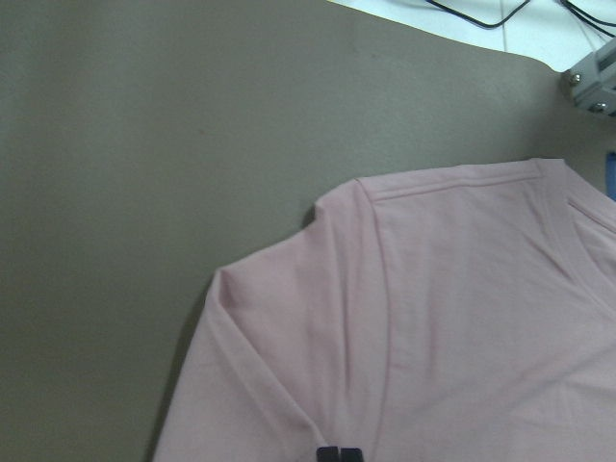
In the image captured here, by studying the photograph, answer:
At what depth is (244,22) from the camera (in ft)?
0.87

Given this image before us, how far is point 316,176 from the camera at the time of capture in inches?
9.71

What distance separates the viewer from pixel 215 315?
0.21m

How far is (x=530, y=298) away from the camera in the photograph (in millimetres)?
261

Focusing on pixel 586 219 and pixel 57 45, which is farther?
pixel 586 219

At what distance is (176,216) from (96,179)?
0.133ft

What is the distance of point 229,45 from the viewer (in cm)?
25.7

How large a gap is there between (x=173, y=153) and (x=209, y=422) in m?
0.13

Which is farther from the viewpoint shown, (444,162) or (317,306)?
(444,162)

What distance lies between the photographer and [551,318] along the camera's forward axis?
26.1cm

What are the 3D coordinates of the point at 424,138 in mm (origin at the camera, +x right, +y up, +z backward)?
(72, 59, -277)

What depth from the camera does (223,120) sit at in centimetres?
24.1

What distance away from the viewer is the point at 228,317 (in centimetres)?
21.0

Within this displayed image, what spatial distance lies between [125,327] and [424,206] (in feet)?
0.56

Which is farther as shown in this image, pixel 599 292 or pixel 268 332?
pixel 599 292

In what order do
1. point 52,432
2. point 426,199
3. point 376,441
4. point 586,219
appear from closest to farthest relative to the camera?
point 52,432, point 376,441, point 426,199, point 586,219

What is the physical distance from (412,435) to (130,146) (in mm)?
197

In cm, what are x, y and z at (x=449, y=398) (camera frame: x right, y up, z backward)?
(7.2, -8.4, -22.7)

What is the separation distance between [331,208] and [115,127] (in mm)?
117

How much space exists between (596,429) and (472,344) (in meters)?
0.09

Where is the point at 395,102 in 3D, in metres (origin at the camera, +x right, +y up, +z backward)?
(0.054, 0.082, -0.279)

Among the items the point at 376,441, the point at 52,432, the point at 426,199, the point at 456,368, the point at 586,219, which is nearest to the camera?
the point at 52,432

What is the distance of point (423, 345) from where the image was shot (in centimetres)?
23.2
